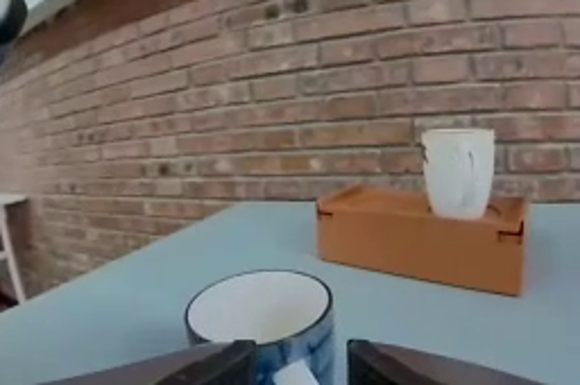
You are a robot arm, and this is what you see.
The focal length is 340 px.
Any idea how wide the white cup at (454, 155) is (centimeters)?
About 6.8 centimeters across.
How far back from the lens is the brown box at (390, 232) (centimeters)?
Close to 36.3 centimeters.
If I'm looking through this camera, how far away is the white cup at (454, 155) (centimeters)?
I'd estimate 31.1 centimeters.
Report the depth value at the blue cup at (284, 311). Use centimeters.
Roughly 18.4 centimeters from the viewpoint.
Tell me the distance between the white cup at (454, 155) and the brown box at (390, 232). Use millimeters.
Close to 108 millimeters.
